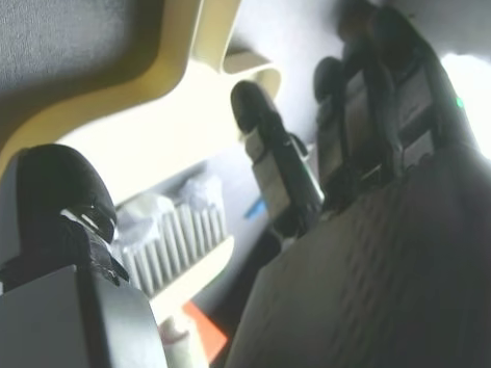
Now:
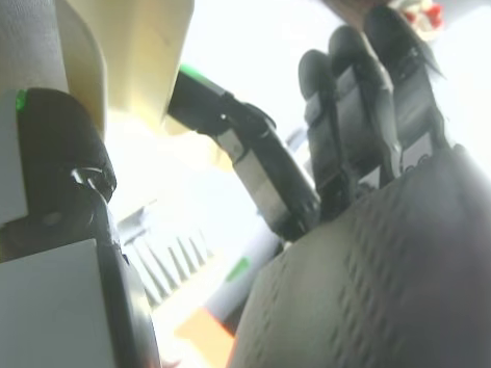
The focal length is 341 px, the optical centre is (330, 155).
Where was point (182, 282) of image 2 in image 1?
[198, 258]
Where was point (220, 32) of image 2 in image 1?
[273, 48]
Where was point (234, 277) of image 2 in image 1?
[211, 284]
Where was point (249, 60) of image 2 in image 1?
[282, 72]
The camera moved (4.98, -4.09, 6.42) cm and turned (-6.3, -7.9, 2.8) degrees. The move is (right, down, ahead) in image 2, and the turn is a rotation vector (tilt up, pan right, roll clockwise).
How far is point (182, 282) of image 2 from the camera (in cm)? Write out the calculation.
In image 1: (198, 258)
Lens distortion: small
Without the rotation = (198, 258) rotated by (6.3, 7.9, -2.8) degrees = (256, 220)
Disparity in x = 256 - 182 = 74 px
Pixels from centre = 256 - 330 = -74 px
Depth = (focal length * move right - pixels from centre * move ahead) / disparity = (341 * 4.98 - (-74) * 6.42) / 74 = (1698.18 - (-475.08)) / 74 = 2173.26 / 74 = 29.4 cm
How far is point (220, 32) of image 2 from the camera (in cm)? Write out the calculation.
In image 1: (273, 48)
Lens distortion: small
Without the rotation = (273, 48) rotated by (6.3, 7.9, -2.8) degrees = (313, 9)
Disparity in x = 313 - 220 = 93 px
Pixels from centre = 313 - 330 = -17 px
Depth = (focal length * move right - pixels from centre * move ahead) / disparity = (341 * 4.98 - (-17) * 6.42) / 93 = (1698.18 - (-109.14)) / 93 = 1807.32 / 93 = 19.4 cm
